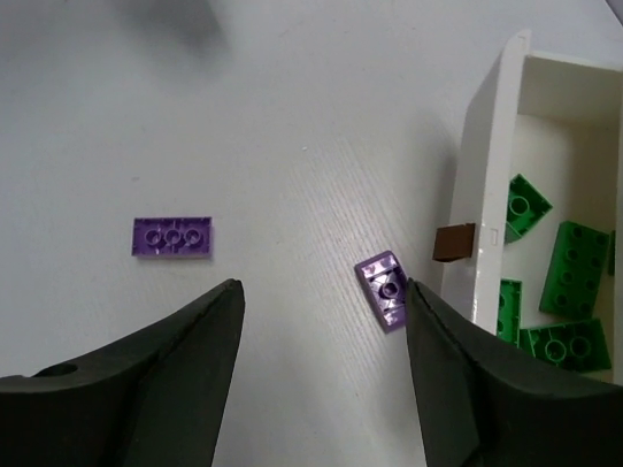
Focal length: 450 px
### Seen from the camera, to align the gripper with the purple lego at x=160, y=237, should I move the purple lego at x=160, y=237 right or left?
Right.

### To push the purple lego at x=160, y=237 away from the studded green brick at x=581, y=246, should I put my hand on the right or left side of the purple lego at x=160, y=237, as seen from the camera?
Right.

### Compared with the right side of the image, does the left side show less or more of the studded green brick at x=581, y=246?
Less.

